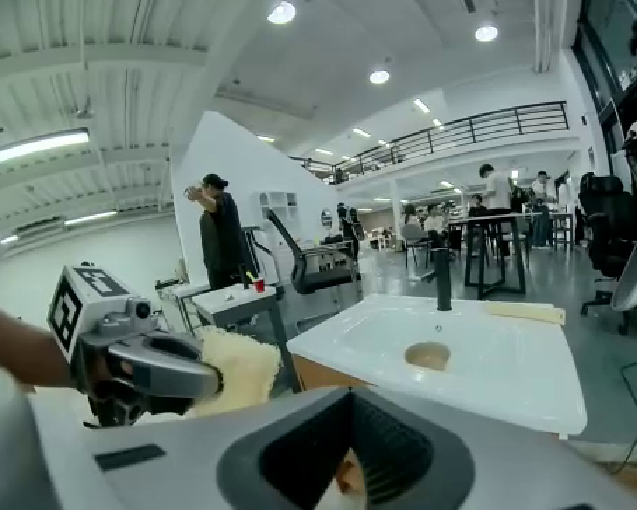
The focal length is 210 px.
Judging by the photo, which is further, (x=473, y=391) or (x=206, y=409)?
(x=473, y=391)

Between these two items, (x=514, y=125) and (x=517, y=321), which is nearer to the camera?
(x=517, y=321)

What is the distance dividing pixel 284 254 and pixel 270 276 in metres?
1.252

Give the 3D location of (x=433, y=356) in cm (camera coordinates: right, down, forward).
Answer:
(28.5, 25.3, 43.8)

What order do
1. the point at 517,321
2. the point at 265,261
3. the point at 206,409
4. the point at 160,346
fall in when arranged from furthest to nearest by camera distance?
the point at 265,261, the point at 517,321, the point at 160,346, the point at 206,409

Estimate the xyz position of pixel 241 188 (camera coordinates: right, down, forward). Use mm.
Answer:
(-1455, -1257, 3914)

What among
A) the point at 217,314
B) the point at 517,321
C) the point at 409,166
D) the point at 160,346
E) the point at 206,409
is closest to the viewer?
the point at 206,409

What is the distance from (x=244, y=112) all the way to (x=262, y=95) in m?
0.947

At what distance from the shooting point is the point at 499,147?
401.4cm

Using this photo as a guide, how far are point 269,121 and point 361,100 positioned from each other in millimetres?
3488

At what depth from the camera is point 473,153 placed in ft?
15.014

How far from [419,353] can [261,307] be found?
1.008 metres

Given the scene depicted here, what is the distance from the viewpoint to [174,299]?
103.50 inches

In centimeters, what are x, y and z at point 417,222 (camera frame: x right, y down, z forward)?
(172.5, -61.5, 343.8)

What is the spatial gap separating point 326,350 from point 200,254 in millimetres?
2977

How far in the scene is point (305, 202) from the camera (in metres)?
5.305

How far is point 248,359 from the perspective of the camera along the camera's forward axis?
0.155m

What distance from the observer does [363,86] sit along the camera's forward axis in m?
5.690

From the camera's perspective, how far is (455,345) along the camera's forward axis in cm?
41.4

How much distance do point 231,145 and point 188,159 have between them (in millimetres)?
1120

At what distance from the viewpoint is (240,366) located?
0.502 feet

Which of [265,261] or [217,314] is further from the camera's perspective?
[265,261]

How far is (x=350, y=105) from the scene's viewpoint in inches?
261.92
